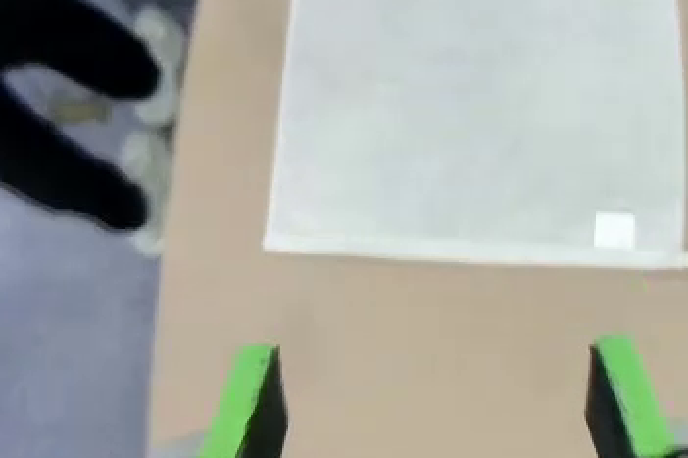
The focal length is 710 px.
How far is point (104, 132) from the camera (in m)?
1.654
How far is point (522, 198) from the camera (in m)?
0.583
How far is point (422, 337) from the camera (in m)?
0.570
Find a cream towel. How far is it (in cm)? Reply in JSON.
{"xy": [481, 81], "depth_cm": 60.9}
